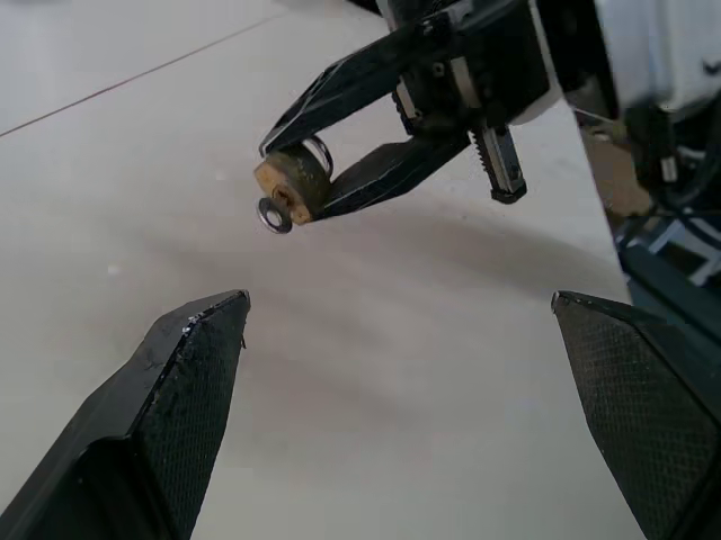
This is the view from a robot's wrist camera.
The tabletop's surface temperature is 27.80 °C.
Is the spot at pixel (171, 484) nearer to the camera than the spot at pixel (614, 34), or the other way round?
Of the spot at pixel (614, 34) and the spot at pixel (171, 484), nearest the camera position is the spot at pixel (171, 484).
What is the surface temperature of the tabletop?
The tabletop's surface temperature is 27.80 °C.
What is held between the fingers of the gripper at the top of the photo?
A brass padlock
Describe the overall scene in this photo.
A black robotic gripper reaches in from the upper right, holding a small brass padlock with a key ring above a pale tabletop. Two dark textured gripper fingers frame the lower left and lower right of the view. A thin reddish line runs across the table at the upper left, and some cluttered items are blurred beyond the table's edge on the right.
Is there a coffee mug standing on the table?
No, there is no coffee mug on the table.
